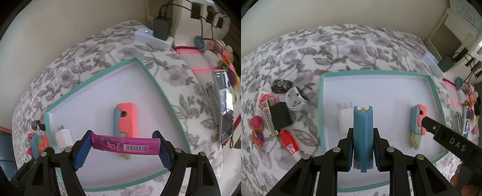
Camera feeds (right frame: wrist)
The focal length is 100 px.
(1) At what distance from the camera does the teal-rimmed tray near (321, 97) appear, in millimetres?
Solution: 178 millimetres.
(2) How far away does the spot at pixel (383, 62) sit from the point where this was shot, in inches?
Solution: 10.6 inches.
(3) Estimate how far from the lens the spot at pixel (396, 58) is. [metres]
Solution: 0.280 metres.
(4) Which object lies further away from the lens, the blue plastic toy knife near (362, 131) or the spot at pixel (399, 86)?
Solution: The spot at pixel (399, 86).
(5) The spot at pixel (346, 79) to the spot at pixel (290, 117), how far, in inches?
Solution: 6.1 inches.
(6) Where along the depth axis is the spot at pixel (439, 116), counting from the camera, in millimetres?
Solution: 208 millimetres.
